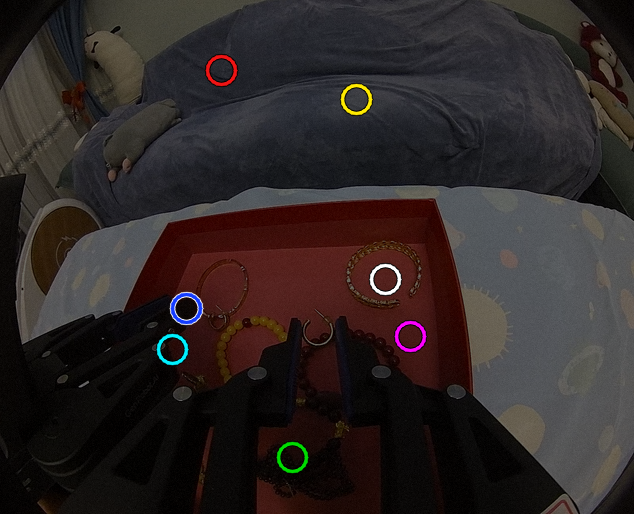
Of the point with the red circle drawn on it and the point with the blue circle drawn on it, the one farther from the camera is the point with the red circle drawn on it.
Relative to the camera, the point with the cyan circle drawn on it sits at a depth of 18.1 cm.
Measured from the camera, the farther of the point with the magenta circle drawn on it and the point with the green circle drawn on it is the point with the magenta circle drawn on it.
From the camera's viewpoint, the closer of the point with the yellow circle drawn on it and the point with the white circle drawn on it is the point with the white circle drawn on it.
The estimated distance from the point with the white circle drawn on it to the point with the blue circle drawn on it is 14.3 cm.
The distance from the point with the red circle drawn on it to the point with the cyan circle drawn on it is 122.3 cm.
